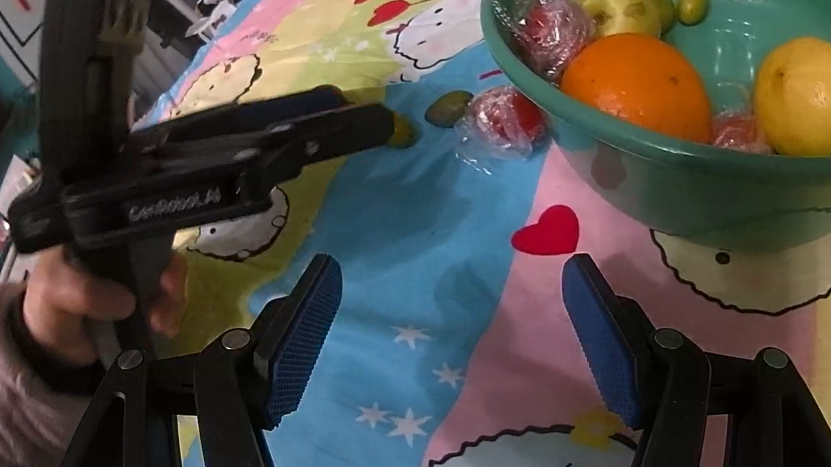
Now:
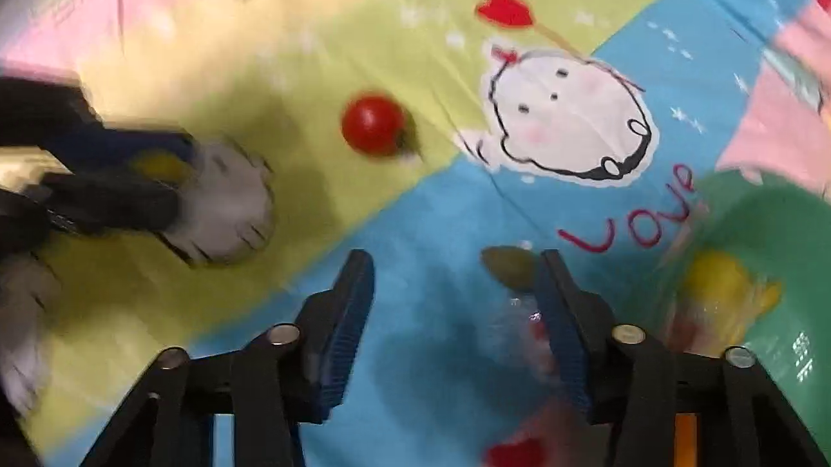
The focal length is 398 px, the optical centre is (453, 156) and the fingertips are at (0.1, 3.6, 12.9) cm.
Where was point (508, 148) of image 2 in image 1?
[420, 65]
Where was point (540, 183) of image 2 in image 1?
[451, 66]
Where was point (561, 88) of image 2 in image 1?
[442, 17]
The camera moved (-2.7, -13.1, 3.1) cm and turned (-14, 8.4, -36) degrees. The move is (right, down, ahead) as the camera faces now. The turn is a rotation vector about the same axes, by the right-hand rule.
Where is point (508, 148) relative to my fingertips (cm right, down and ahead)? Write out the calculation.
Match in image 1: (420, 65)
Lens distortion: small
Without the rotation = (420, 65) rotated by (14, -8.4, 36) degrees = (457, -62)
Disparity in y = -62 - 148 = -210 px
Pixels from centre = -62 - 156 = -218 px
Depth = (focal length * move down - pixels from centre * move ahead) / disparity = (398 * (-13.1) - (-218) * 3.1) / (-210) = (-5213.8 - (-675.8)) / (-210) = -4538 / (-210) = 21.6 cm
Right of the camera = (x - centre x) * depth / focal length = (508 - 453) * 21.6 / 398 = 3.0 cm
Down from the camera = (y - centre y) * depth / focal length = (148 - 156) * 21.6 / 398 = -0.4 cm
Offset = (right, down, depth) - fingertips = (3.0, -0.4, 21.6) - (0.1, 3.6, 12.9) = (2.9, -4.0, 8.7) cm
Is that point where the fingertips would close? no
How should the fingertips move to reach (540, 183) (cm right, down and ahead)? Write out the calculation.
Match in image 1: (451, 66)
Lens distortion: small
Without the rotation = (451, 66) rotated by (14, -8.4, 36) degrees = (483, -39)
Disparity in y = -39 - 183 = -222 px
Pixels from centre = -39 - 156 = -195 px
Depth = (focal length * move down - pixels from centre * move ahead) / disparity = (398 * (-13.1) - (-195) * 3.1) / (-222) = (-5213.8 - (-604.5)) / (-222) = -4609.3 / (-222) = 20.8 cm
Right of the camera ≈ 4.7 cm
Down from the camera ≈ 1.5 cm
Offset = (right, down, depth) - fingertips = (4.7, 1.5, 20.8) - (0.1, 3.6, 12.9) = (4.6, -2.1, 7.9) cm
Is that point where the fingertips would close? no
